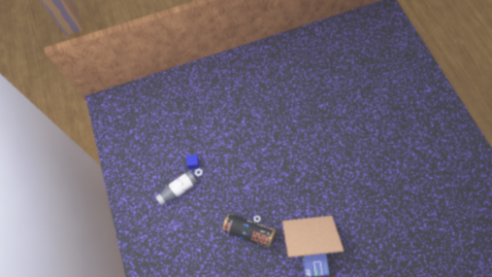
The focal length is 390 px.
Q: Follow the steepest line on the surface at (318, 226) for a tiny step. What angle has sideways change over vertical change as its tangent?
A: 54°.
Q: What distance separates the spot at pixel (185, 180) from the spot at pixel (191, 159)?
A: 7 centimeters.
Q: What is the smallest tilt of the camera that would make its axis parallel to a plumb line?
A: 27°.
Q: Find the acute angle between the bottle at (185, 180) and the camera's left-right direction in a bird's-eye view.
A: 37°.
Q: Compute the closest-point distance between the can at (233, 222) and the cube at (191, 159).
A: 17 centimeters.
